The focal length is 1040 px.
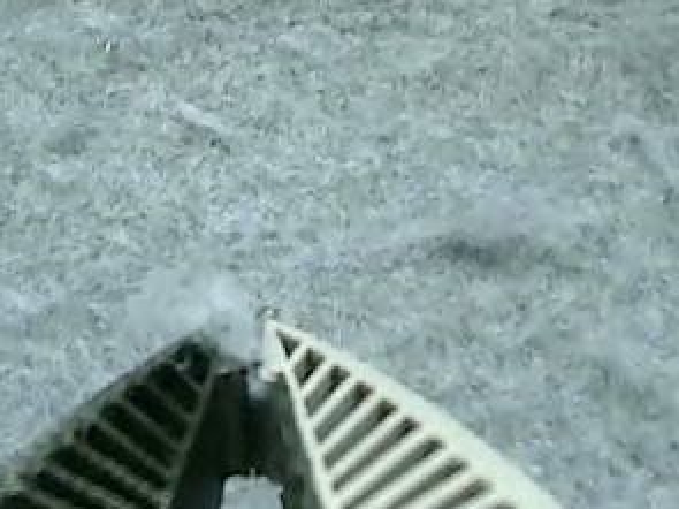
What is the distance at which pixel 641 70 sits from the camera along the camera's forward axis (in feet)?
0.60

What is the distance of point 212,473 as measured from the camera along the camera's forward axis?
0.380 ft

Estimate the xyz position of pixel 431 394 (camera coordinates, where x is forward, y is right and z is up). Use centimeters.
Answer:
(16.9, 1.5, -2.2)

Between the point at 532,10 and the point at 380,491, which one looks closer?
the point at 380,491

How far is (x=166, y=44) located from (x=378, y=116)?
0.151 feet

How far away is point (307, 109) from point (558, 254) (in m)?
0.05

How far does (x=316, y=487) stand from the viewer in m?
0.10

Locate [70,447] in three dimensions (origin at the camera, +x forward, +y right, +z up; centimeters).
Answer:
(10.2, -2.6, -1.9)

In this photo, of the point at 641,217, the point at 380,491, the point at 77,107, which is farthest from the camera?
the point at 77,107

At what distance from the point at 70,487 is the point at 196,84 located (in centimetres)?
11.4

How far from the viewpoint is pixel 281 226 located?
0.602 ft

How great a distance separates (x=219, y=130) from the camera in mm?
192

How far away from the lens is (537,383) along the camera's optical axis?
0.17 metres

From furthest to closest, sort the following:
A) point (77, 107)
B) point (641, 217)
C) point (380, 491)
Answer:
point (77, 107)
point (641, 217)
point (380, 491)

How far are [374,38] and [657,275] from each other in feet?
0.22

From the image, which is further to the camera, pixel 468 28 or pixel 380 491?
pixel 468 28

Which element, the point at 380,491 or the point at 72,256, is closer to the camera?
the point at 380,491

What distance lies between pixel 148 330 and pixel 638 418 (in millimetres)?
82

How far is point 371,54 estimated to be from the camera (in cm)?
19.3

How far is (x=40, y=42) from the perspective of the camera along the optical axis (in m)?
0.21

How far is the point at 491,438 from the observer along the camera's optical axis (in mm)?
165

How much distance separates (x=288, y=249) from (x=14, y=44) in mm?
75

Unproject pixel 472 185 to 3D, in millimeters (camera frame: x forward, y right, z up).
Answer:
(180, 23, 12)
